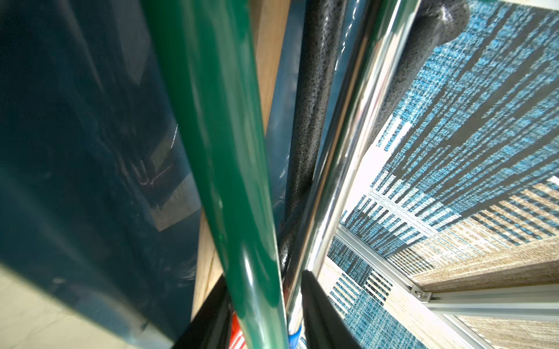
farther from camera: the spot at 459,154 than the spot at 426,174? (Y/N)
N
Which would the camera see as farther away: the spot at 290,310 or the spot at 371,213?
the spot at 371,213
the depth at the spot at 489,238? [meters]
0.314m
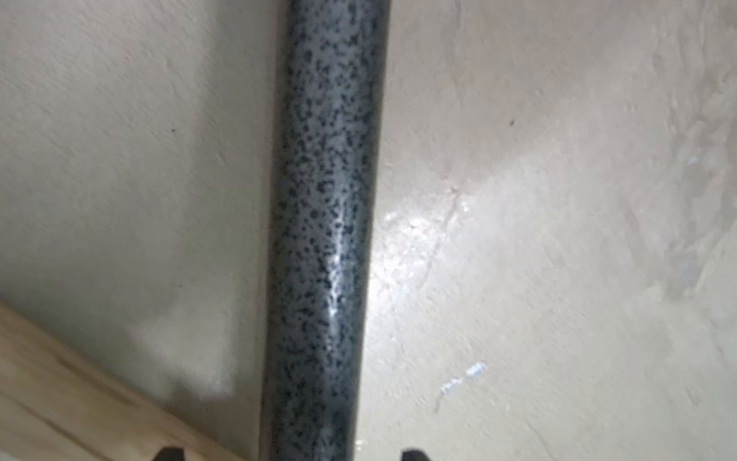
farther from camera: the spot at 686,151 than the spot at 323,384? (Y/N)
Y
Which would the camera see as farther away: the spot at 695,349 or the spot at 432,187?
the spot at 695,349
the depth at the spot at 435,17? [meters]
0.120m
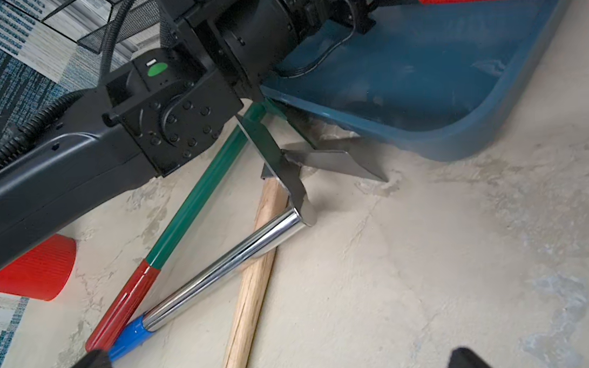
farther from camera: the spot at 140,220 than the spot at 583,328? (Y/N)
Y
Which would the camera see as farther away: the spot at 334,230 or the spot at 236,183?
the spot at 236,183
the depth at the spot at 171,57? [meters]
0.230m
